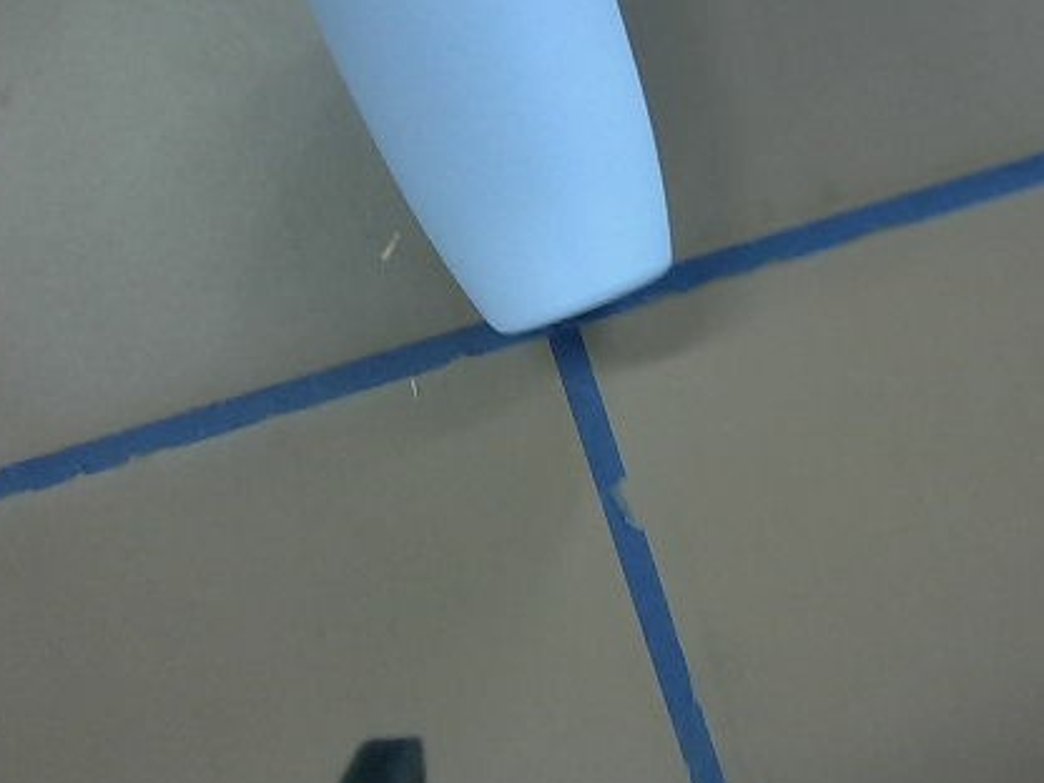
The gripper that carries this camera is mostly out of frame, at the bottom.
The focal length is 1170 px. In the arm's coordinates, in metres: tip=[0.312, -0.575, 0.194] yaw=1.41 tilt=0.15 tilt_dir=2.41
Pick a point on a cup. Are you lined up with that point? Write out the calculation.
Cup: pixel (468, 11)
Spot straight below the gripper: (685, 543)
Offset right in the picture: about -0.055 m
Offset up in the picture: about 0.142 m
Picture right, in the arm's axes = (cos(yaw), sin(yaw)) = (cos(1.41), sin(1.41)) = (0.160, 0.987)
Picture up, in the arm's axes = (-sin(yaw), cos(yaw)) = (-0.987, 0.160)
Move = offset right * picture right + offset up * picture up = -0.055 * (0.160, 0.987) + 0.142 * (-0.987, 0.160) = (-0.149, -0.032) m
New position = tip + move = (0.312, -0.575) + (-0.149, -0.032) = (0.163, -0.607) m
Distance to move = sqrt((-0.149)^2 + (-0.032)^2) = 0.152 m
Lined up (within 0.02 m)? 0.152 >= 0.02, so no
